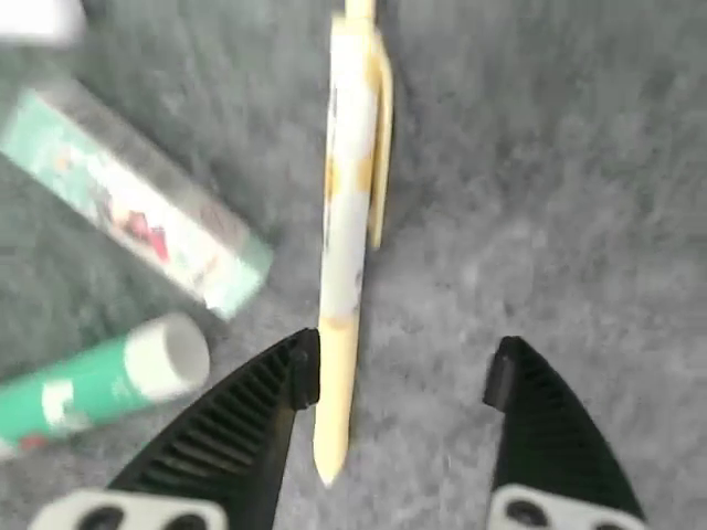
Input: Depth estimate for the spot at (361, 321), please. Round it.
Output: approximately 6 in
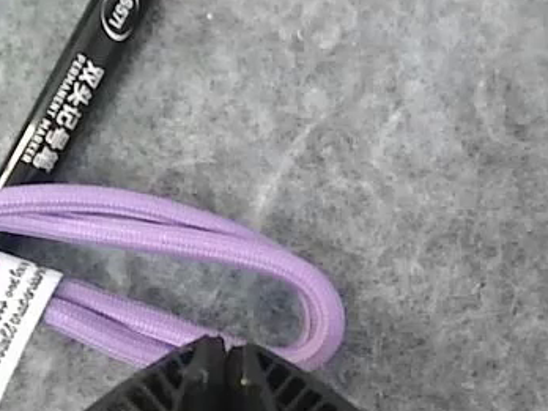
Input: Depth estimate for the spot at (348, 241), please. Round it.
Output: approximately 6 in
